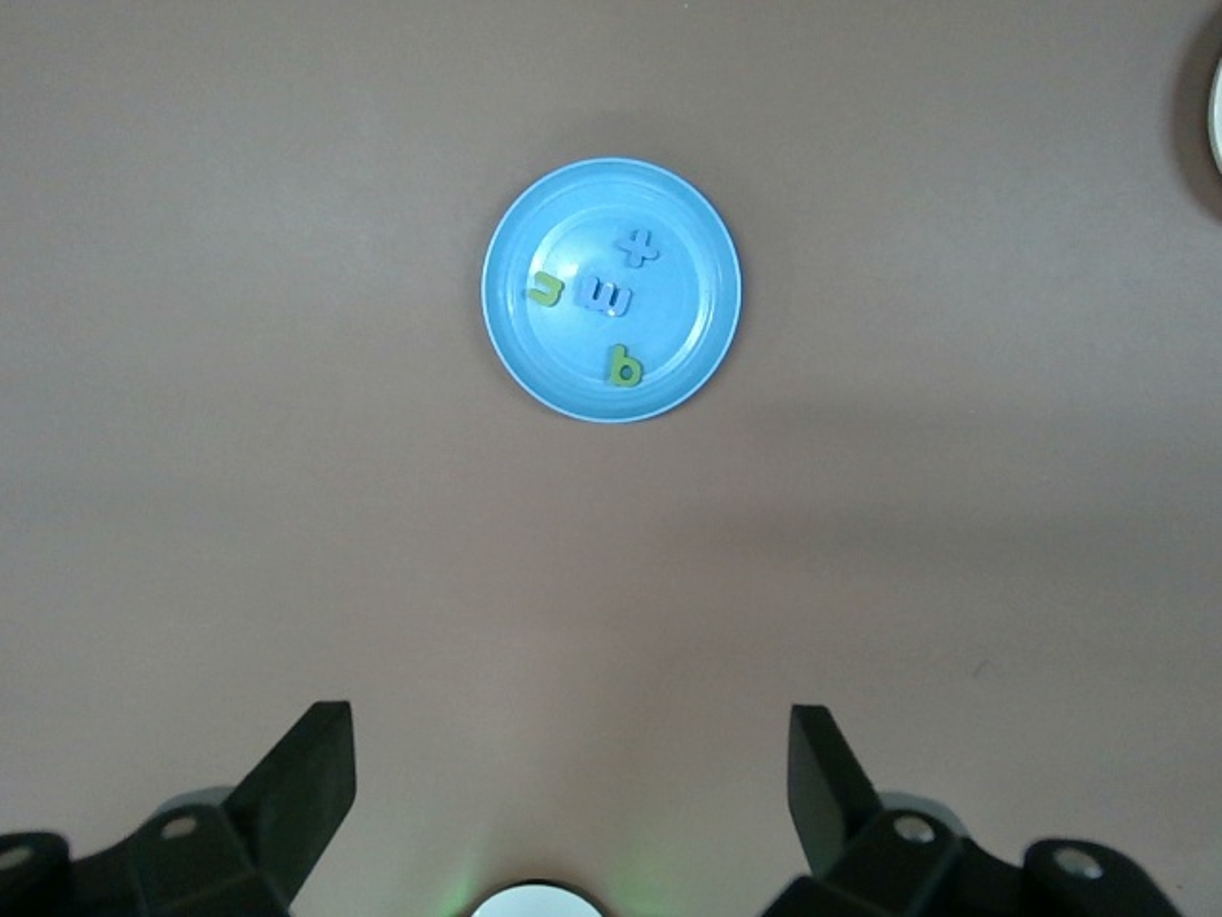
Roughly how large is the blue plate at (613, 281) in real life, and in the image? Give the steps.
Real size: about 19.8 cm
Edges: (611, 159), (611, 421)
Size in pixels = 421 - 159 = 262 px
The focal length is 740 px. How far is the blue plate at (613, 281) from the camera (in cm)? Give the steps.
Distance from the camera = focal length * real size / size in pixels = 740 * 19.8 / 262 = 55.9 cm
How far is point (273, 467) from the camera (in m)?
0.627
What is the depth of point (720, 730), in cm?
67.3
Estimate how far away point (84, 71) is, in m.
0.565
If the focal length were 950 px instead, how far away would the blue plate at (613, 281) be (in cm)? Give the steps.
Distance from the camera = focal length * real size / size in pixels = 950 * 19.8 / 262 = 71.8 cm
